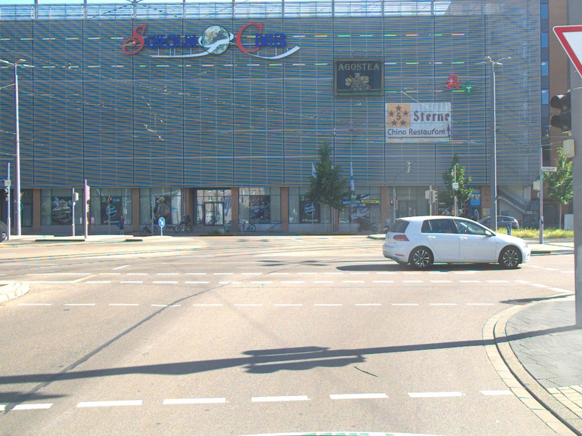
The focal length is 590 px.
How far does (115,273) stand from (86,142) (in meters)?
53.4

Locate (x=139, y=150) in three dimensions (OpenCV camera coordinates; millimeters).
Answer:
(-16151, -6837, 63661)

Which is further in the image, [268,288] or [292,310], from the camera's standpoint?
[268,288]

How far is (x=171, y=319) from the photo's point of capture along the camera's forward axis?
870 cm

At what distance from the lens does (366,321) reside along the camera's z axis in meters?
8.55

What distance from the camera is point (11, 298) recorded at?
400 inches

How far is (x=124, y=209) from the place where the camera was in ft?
211

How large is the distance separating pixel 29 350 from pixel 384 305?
5.59m

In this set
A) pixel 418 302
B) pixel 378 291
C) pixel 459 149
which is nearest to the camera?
pixel 418 302

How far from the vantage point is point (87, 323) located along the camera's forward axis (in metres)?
8.20

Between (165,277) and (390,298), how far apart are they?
18.6ft

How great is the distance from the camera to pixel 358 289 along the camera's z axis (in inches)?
470

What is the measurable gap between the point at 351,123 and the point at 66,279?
51.4 metres

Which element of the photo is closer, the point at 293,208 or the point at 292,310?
the point at 292,310

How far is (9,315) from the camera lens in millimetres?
8650

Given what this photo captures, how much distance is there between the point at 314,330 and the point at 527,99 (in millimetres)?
60493

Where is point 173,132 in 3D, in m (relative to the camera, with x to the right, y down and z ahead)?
(-12.55, -8.74, 63.41)

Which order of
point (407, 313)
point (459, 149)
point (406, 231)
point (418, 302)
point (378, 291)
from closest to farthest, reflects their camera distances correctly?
point (407, 313)
point (418, 302)
point (378, 291)
point (406, 231)
point (459, 149)

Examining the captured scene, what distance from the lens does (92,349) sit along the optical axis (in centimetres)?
676

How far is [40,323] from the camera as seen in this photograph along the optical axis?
8286 mm

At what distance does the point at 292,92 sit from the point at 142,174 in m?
18.2

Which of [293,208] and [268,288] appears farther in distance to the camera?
[293,208]

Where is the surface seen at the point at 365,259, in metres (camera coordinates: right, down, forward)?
(2.41, 1.29, 18.96)
